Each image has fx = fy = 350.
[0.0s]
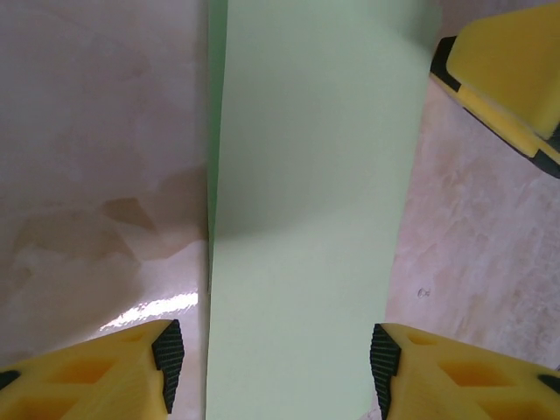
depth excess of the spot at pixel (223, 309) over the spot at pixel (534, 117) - 1.3 inches
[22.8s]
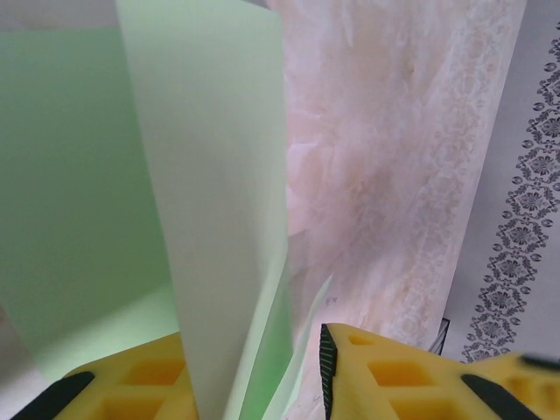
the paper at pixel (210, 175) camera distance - 4.4 inches
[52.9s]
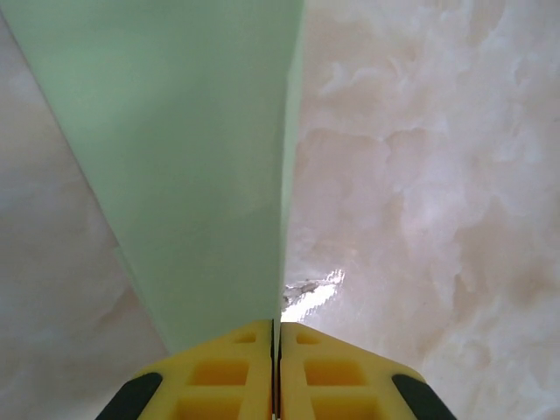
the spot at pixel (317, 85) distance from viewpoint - 4.5 inches
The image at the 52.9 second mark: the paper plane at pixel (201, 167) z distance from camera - 4.1 inches
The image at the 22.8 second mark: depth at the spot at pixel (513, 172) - 22.5 inches
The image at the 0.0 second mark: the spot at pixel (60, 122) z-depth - 3.2 inches
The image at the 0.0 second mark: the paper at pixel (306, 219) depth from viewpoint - 5.4 inches
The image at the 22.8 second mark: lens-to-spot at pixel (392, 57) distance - 7.7 inches
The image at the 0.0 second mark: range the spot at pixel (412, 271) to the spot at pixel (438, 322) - 2.4 inches
